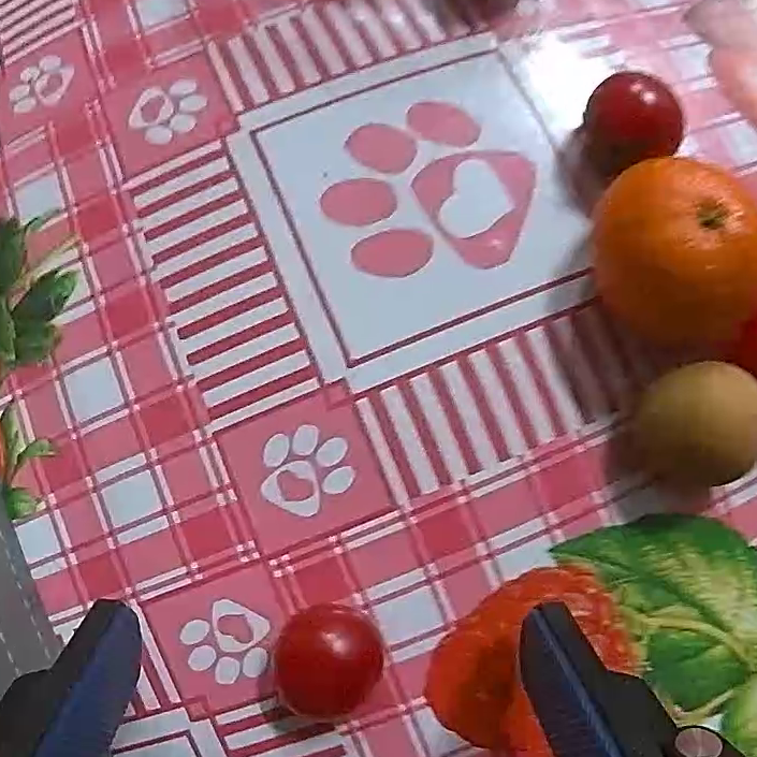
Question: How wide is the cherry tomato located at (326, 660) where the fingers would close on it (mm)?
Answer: Probably around 23 mm.

